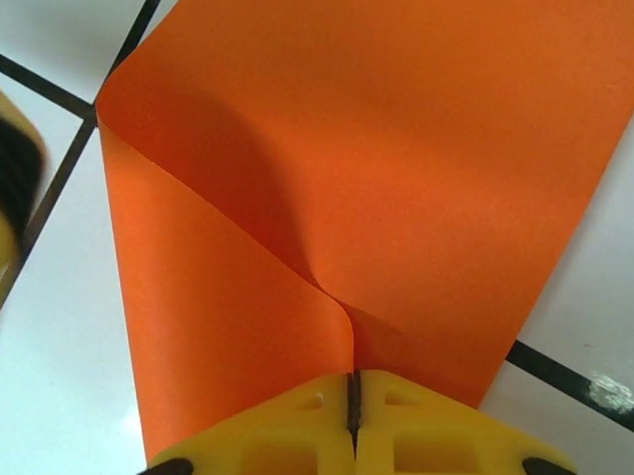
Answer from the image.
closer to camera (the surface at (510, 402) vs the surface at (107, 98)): The surface at (510, 402)
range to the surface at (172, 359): 0.11 m
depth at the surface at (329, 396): 0.08 m
